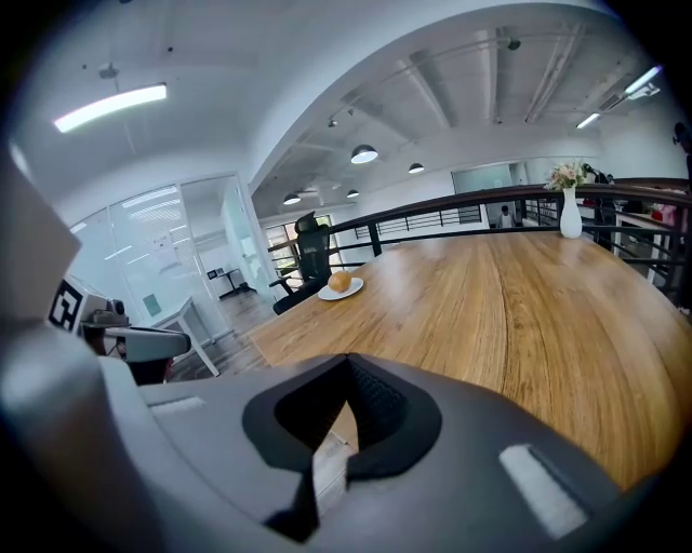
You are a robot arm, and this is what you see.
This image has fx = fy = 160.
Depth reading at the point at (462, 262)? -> It's roughly 0.462 meters from the lens.
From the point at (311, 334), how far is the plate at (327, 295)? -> Roughly 0.174 meters in a straight line.
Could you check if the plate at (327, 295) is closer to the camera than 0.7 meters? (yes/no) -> yes
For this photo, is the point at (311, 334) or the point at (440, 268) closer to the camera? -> The point at (311, 334) is closest.
